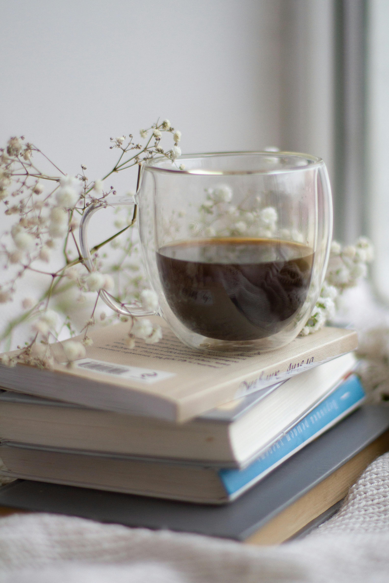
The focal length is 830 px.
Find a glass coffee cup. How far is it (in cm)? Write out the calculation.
Position in the image: (232, 246)
Opposite edges: (88, 267), (330, 227)
Span in the image = sqrt((330 - 88)**2 + (267 - 227)**2) = 245 px
Real span ~ 11.5 cm
Depth = focal length * real span / span in the image = 830 * 11.5 / 245 = 39.0 cm
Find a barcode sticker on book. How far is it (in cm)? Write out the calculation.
Position in the image: (124, 371)
Opposite edges: (74, 363), (174, 376)
Span in the image = sqrt((174 - 74)**2 + (376 - 363)**2) = 101 px
Real span ~ 4.6 cm
Depth = focal length * real span / span in the image = 830 * 4.6 / 101 = 37.8 cm
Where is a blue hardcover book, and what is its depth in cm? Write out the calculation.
Position in the image: (297, 436)
Opposite edges: (227, 491), (361, 386)
Span in the image = sqrt((361 - 227)**2 + (491 - 386)**2) = 170 px
Real span ~ 8.5 cm
Depth = focal length * real span / span in the image = 830 * 8.5 / 170 = 41.5 cm
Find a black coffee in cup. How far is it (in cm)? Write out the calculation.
Position in the image: (235, 284)
Opposite edges: (161, 284), (308, 284)
Span in the image = 308 - 161 = 147 px
Real span ~ 6.8 cm
Depth = focal length * real span / span in the image = 830 * 6.8 / 147 = 38.4 cm
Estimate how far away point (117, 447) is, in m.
0.376
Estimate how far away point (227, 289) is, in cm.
37.7
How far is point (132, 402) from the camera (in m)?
0.353
